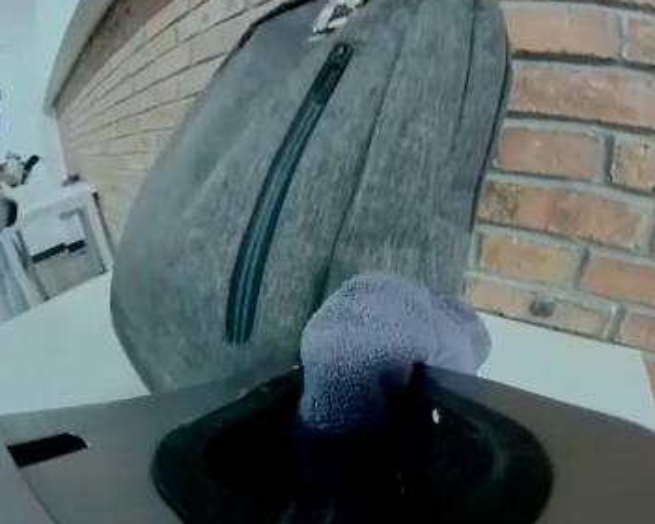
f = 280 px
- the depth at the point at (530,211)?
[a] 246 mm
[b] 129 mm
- [a] 246 mm
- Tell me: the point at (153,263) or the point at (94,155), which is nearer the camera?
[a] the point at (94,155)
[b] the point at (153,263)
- [b] the point at (153,263)
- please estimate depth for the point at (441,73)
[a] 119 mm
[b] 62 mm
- [a] 119 mm
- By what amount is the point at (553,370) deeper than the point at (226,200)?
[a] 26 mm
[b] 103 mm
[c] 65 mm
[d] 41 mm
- [b] 103 mm
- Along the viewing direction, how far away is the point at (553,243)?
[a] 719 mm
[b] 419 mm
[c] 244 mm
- [c] 244 mm
